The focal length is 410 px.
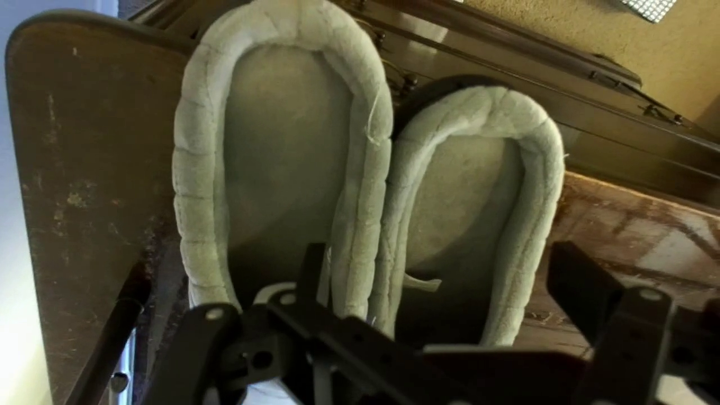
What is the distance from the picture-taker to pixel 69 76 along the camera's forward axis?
0.17 metres

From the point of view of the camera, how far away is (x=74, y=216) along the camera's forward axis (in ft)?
0.72

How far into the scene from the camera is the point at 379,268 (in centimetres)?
19.7

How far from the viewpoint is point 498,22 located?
2.834ft

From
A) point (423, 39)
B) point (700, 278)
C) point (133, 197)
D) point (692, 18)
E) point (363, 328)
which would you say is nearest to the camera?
point (363, 328)

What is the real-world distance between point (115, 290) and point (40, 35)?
0.15 m

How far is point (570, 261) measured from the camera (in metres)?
0.14

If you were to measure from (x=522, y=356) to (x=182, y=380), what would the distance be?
0.07m

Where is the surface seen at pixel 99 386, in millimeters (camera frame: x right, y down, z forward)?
(-128, 88, 201)

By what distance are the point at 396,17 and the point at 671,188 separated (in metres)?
0.41

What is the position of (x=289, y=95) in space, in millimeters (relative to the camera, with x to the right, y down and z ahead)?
(-28, -43, 161)

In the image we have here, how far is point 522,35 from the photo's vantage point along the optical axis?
0.85 metres

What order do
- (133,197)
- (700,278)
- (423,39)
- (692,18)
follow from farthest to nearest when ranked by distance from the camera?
(692,18) > (423,39) > (700,278) > (133,197)

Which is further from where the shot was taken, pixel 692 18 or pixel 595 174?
pixel 692 18

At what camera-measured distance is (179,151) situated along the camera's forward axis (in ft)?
0.52

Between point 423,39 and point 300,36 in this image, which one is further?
point 423,39

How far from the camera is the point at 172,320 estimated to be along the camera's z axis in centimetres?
27.7

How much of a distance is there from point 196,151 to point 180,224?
33 millimetres

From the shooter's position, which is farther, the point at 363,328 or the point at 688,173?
the point at 688,173

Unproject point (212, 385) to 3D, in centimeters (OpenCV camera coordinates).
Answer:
(-3.1, 3.7, 8.5)

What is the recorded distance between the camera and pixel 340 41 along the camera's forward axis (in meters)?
0.14

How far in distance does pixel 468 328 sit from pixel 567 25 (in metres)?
0.93

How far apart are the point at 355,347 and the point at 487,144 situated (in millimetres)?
127
